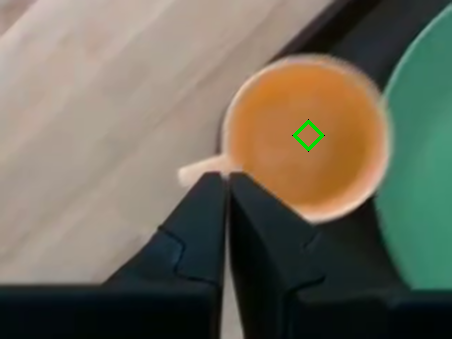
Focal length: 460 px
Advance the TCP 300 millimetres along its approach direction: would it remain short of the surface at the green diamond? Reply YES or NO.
NO
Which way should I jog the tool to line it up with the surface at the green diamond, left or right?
Right
